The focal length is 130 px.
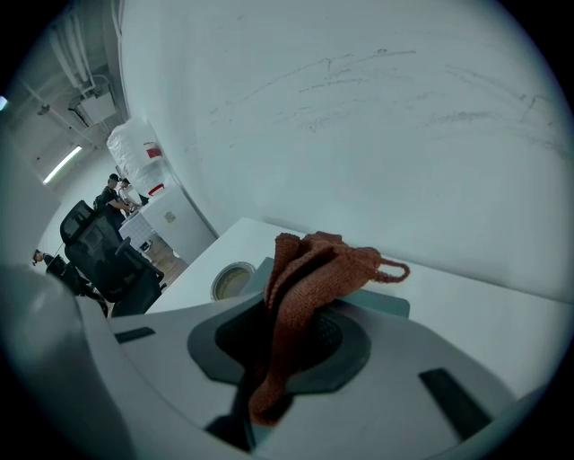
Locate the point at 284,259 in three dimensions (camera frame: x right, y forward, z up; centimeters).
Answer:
(-0.1, 9.4, -2.3)

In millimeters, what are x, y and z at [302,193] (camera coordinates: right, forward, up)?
(22, 176, 45)

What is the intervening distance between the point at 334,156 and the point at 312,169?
0.098ft

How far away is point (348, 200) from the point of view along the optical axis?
0.461ft

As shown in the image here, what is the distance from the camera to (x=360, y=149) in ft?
0.334

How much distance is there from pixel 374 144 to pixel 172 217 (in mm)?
986

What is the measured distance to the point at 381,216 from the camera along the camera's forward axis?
0.125 meters

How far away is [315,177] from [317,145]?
36mm

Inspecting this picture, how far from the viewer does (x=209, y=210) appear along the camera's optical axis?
578mm

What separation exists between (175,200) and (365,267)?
968 millimetres

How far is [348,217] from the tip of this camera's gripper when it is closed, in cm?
11.4

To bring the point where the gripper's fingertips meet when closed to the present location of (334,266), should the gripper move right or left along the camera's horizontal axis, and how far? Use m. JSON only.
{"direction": "right", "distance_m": 0.036}

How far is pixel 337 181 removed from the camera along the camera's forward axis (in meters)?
0.135

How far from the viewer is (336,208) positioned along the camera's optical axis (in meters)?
0.157

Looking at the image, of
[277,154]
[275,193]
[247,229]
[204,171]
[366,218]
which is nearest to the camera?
[366,218]

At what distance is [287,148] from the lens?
14.7 centimetres

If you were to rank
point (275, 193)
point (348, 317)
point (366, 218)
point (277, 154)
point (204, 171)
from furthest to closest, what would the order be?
point (204, 171)
point (275, 193)
point (277, 154)
point (366, 218)
point (348, 317)

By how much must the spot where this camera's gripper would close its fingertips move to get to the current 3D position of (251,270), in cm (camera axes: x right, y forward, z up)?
(-3.7, 5.8, -0.2)

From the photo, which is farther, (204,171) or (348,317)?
(204,171)

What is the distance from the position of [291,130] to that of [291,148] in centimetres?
2.0

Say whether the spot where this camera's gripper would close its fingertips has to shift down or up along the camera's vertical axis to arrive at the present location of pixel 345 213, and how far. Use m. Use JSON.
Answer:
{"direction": "up", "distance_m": 0.069}

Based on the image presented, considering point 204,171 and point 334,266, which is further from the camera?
point 204,171

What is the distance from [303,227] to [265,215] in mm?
90

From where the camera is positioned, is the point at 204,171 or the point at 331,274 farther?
the point at 204,171

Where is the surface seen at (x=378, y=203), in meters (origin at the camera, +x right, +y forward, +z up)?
(0.092, 0.120, 0.024)

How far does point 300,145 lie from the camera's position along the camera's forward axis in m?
0.136

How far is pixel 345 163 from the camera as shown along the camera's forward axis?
118 millimetres
